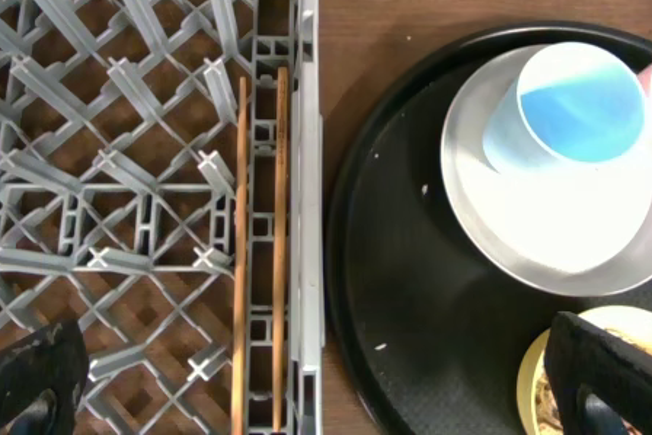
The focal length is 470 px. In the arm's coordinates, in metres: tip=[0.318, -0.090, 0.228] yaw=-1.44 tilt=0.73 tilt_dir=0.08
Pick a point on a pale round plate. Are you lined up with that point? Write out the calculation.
Pale round plate: at (556, 226)
Where the gripper would land if lowered straight down: (303, 322)
Gap right in the image ≈ 0.185 m
Gap up in the image ≈ 0.065 m
Image right, in the arm's axes = (cos(yaw), sin(yaw)) = (cos(-1.44), sin(-1.44)) = (0.130, -0.991)
Image up, in the arm's axes = (-sin(yaw), cos(yaw)) = (0.991, 0.130)
Move = gap right × image right + gap up × image up = 0.185 × (0.130, -0.991) + 0.065 × (0.991, 0.130) = (0.088, -0.175) m
New position = tip + move = (0.318, -0.090) + (0.088, -0.175) = (0.406, -0.265) m
Length of the move = √(0.088² + (-0.175)²) = 0.196 m
Lined up (within 0.02 m)? 0.196 ≥ 0.02, so no
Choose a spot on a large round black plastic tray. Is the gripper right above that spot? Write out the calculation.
Large round black plastic tray: at (437, 320)
Where the gripper would land if lowered straight down: (303, 322)
Gap right in the image ≈ 0.094 m
Gap up in the image ≈ -0.001 m
Image right, in the arm's axes = (cos(yaw), sin(yaw)) = (cos(-1.44), sin(-1.44)) = (0.130, -0.991)
Image up, in the arm's axes = (-sin(yaw), cos(yaw)) = (0.991, 0.130)
Move = gap right × image right + gap up × image up = 0.094 × (0.130, -0.991) + (-0.001) × (0.991, 0.130) = (0.011, -0.093) m
New position = tip + move = (0.318, -0.090) + (0.011, -0.093) = (0.329, -0.183) m
Length of the move = √(0.011² + (-0.093)²) = 0.094 m
Lined up (within 0.02 m)? 0.094 ≥ 0.02, so no
